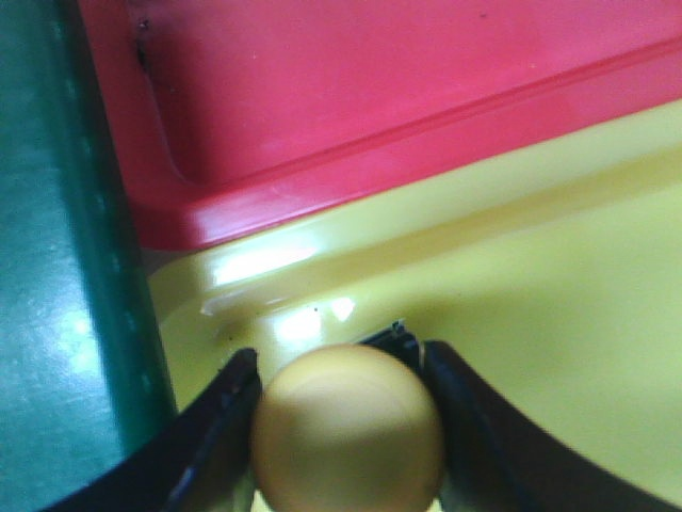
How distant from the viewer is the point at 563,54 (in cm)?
18.6

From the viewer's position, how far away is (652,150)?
153 millimetres

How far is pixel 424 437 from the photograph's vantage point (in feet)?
0.313

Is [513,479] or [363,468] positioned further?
[363,468]

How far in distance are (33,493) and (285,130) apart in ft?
0.434

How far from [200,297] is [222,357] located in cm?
3.4

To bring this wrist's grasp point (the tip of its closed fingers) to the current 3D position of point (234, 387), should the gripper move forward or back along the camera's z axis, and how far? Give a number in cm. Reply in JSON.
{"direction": "back", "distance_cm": 2.2}

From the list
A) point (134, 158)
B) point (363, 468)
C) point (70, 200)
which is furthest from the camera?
point (134, 158)

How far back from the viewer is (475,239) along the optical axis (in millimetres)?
180

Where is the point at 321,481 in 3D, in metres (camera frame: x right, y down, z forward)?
(-0.003, 0.042, 0.093)

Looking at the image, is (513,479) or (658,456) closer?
(513,479)

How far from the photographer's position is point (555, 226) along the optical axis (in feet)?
0.597

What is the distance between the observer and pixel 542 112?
157 mm

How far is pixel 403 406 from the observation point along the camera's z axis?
0.316ft

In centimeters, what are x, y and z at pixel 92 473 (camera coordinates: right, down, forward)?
(-5.6, 5.2, 12.1)

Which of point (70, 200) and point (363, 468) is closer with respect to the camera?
point (363, 468)

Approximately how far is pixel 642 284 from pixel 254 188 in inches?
5.29

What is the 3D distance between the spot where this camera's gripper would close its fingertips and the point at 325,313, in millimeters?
72

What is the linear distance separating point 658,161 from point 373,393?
0.400 ft

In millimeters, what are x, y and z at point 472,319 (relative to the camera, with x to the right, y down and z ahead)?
(47, 26, 183)

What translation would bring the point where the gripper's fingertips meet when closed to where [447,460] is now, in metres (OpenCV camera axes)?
(0.017, 0.008, -0.020)

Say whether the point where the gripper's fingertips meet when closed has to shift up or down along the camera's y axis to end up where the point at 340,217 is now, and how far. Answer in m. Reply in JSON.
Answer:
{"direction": "up", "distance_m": 0.040}

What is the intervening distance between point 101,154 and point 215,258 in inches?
1.75

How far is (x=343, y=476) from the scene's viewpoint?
0.093 m

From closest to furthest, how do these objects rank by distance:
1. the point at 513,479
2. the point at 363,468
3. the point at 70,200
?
1. the point at 513,479
2. the point at 363,468
3. the point at 70,200

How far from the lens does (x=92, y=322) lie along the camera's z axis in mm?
124

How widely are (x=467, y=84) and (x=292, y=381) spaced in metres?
0.133
